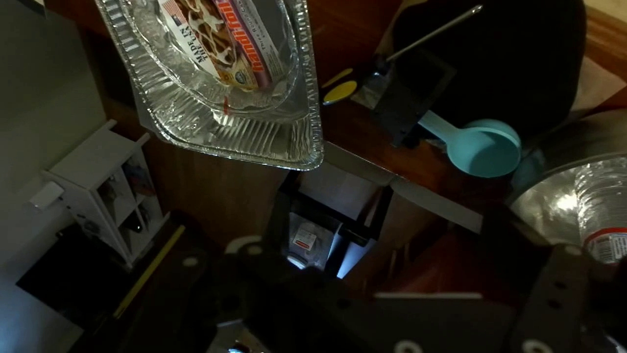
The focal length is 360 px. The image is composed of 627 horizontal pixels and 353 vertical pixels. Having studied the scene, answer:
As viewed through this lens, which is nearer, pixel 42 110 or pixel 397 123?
pixel 397 123

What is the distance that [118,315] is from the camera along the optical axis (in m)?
3.203

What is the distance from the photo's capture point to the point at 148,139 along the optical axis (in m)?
2.618

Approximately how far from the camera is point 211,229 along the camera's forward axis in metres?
3.299

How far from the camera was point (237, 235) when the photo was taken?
10.433 ft

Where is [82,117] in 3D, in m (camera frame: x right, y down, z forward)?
(-1.531, -0.394, 2.355)

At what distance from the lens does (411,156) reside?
0.469 metres

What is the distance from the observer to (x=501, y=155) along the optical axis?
0.370 m

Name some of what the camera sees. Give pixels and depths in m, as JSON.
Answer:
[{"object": "foil tray", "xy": [259, 132], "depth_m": 0.500}]

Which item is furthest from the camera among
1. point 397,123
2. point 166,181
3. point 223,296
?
point 166,181

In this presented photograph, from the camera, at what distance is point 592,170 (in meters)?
0.351

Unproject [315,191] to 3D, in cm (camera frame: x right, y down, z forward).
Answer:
(-0.4, 9.1, 234.7)

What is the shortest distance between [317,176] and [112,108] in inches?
57.95

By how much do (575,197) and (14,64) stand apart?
230.5 centimetres

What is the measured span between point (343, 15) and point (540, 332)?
361 mm

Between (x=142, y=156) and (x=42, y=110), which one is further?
(x=142, y=156)

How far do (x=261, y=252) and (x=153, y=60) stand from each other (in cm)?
43.3

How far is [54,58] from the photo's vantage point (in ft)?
6.366
